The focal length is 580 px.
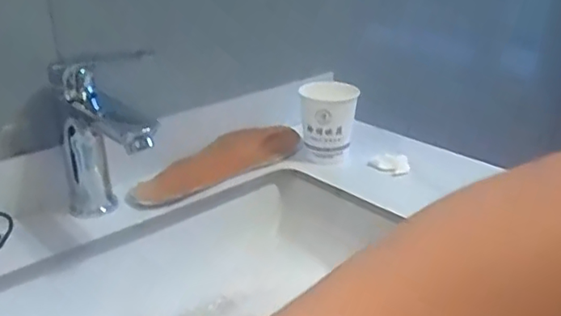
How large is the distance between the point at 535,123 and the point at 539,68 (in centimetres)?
11.3

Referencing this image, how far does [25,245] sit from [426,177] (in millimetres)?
441

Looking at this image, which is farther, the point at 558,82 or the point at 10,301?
the point at 558,82

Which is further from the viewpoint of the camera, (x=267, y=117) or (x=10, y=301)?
(x=267, y=117)

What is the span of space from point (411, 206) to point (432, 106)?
135 mm

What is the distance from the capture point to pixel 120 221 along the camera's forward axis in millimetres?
581

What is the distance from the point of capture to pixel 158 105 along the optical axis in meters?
0.961

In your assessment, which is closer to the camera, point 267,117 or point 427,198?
point 427,198

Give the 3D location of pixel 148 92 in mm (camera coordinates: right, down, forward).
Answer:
(-215, -106, 945)

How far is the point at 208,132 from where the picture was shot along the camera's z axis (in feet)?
2.710

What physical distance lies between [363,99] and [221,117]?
19.8 centimetres

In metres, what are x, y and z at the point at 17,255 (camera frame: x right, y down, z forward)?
(-0.235, 0.087, 0.518)

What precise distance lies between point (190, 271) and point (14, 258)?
0.175m

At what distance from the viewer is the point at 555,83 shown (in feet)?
1.921

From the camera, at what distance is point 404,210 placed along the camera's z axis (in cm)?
68.0

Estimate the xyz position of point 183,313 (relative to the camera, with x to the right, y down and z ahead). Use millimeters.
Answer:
(-99, 159, 592)

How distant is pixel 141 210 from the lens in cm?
59.6

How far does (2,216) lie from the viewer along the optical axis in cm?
55.8

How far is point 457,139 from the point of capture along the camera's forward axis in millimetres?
754

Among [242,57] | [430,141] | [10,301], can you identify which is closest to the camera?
[10,301]

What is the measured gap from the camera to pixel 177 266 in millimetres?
608

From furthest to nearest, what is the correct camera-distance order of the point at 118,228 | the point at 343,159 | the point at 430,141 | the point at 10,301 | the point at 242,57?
1. the point at 242,57
2. the point at 430,141
3. the point at 343,159
4. the point at 118,228
5. the point at 10,301

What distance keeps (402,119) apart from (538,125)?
174 millimetres
